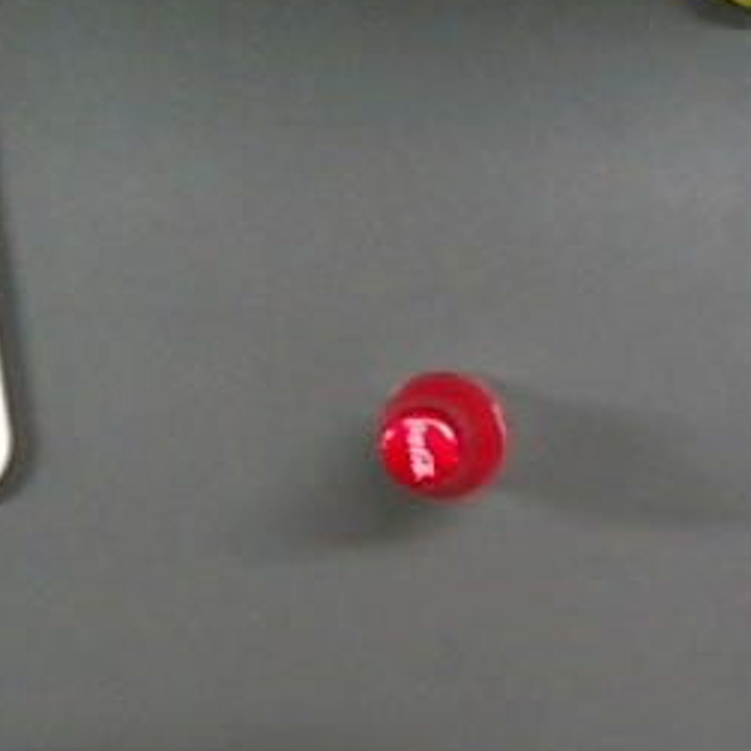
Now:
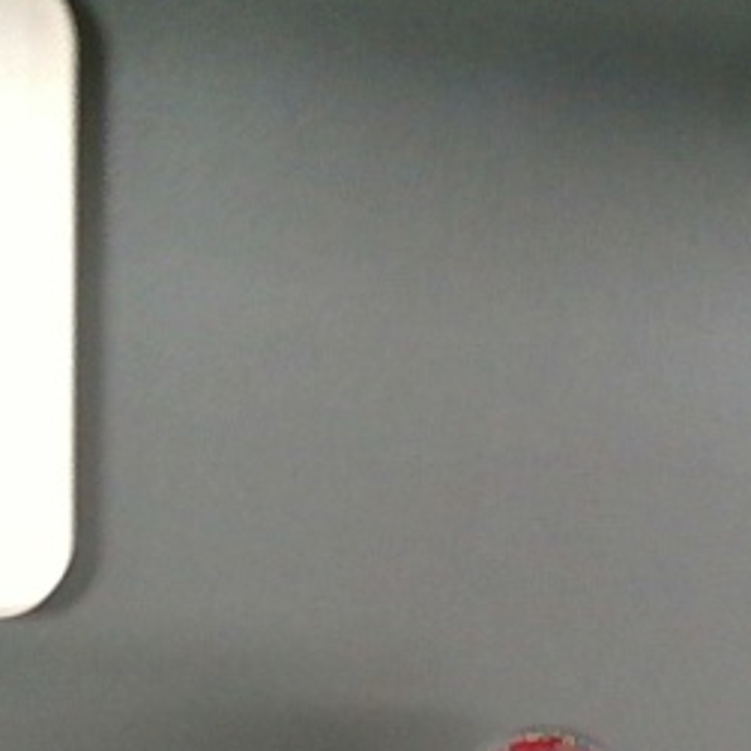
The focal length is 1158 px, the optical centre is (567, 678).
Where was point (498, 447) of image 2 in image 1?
[370, 289]
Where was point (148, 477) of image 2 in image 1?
[66, 362]
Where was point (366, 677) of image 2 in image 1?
[288, 515]
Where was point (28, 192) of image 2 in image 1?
out of view
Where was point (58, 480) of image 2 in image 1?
out of view
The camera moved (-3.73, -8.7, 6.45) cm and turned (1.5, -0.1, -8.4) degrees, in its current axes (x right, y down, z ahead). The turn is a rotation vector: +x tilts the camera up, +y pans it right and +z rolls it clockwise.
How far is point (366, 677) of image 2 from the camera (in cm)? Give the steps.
In image 1: (288, 515)
Lens distortion: small
Without the rotation = (288, 515) rotated by (-1.5, 0.1, 8.4) degrees = (316, 507)
Disparity in y = 507 - 677 = -170 px
Pixels from centre = 507 - 678 = -171 px
Depth = (focal length * move down - pixels from centre * move ahead) / disparity = (1158 * (-8.7) - (-171) * 6.45) / (-170) = (-10074.6 - (-1102.95)) / (-170) = -8971.65 / (-170) = 52.8 cm
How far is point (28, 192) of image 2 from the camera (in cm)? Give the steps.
In image 1: out of view, so can't triangulate
Estimated depth ~ 48.0 cm
